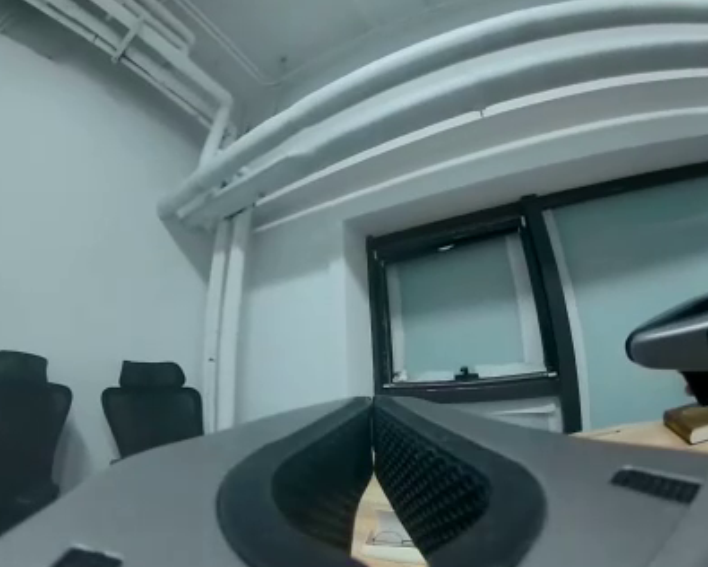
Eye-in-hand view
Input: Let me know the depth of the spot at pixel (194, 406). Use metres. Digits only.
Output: 1.310
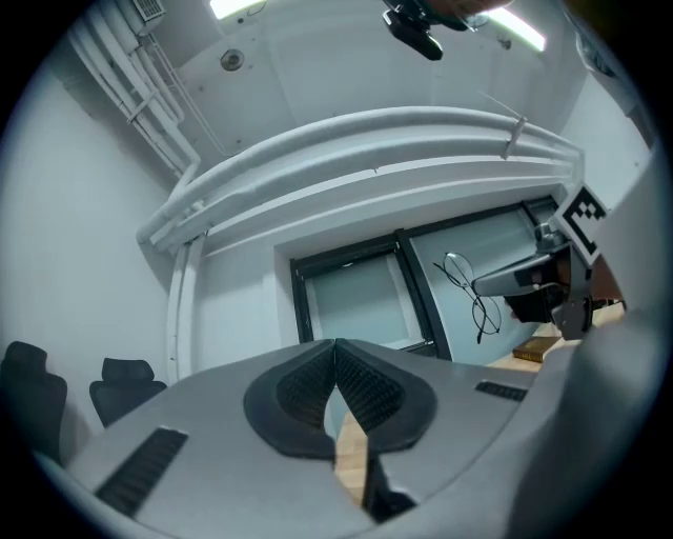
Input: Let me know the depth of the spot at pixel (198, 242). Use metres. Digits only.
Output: 1.025
